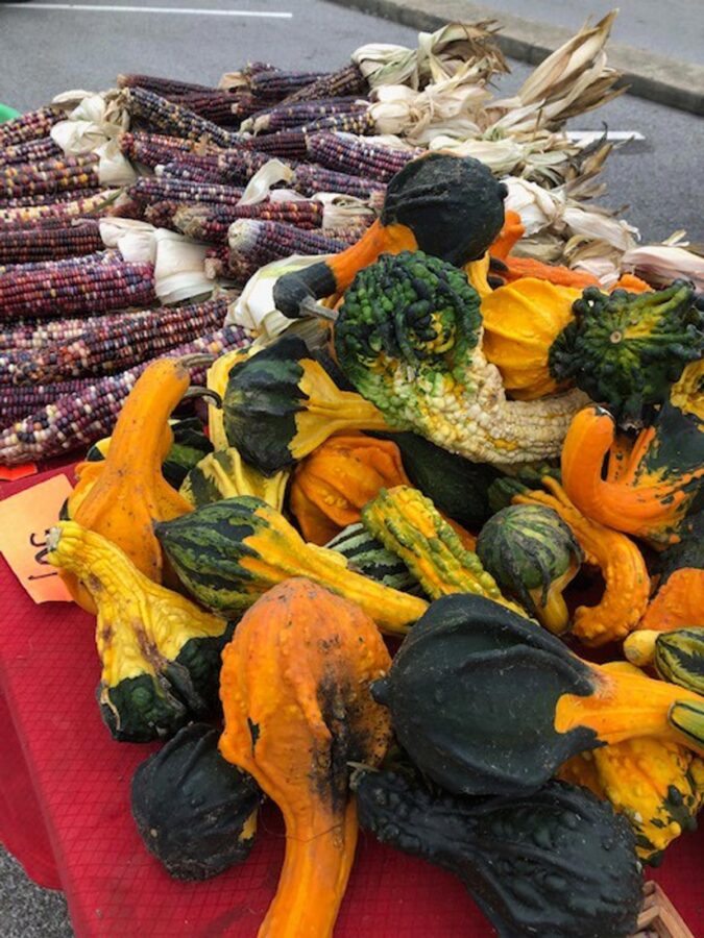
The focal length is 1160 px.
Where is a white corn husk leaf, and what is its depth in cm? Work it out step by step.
Pixel: (262, 297)
Endpoints: (243, 326), (300, 254)
Size in pixels = sqrt((300 - 243)**2 + (326 - 254)**2) = 92 px
True size ~ 6.8 cm
Depth = focal length * true size / size in pixels = 1160 * 6.8 / 92 = 85.7 cm
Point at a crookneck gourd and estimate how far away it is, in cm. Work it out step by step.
Pixel: (266, 560)
Endpoints: (155, 528), (425, 610)
Size in pixels = sqrt((425 - 155)**2 + (610 - 528)**2) = 282 px
True size ~ 14.6 cm
Depth = focal length * true size / size in pixels = 1160 * 14.6 / 282 = 60.1 cm
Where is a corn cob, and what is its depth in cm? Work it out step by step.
Pixel: (120, 344)
Endpoints: (7, 375), (226, 311)
Size in pixels = sqrt((226 - 7)**2 + (375 - 311)**2) = 228 px
True size ~ 19.1 cm
Depth = focal length * true size / size in pixels = 1160 * 19.1 / 228 = 97.2 cm
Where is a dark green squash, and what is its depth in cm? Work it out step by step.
Pixel: (194, 805)
Endpoints: (179, 730), (209, 878)
Size in pixels = sqrt((209 - 179)**2 + (878 - 730)**2) = 151 px
True size ~ 7.4 cm
Depth = focal length * true size / size in pixels = 1160 * 7.4 / 151 = 56.8 cm
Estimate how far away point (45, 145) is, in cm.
129.7
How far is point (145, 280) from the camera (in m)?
1.029
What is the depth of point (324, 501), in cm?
68.0
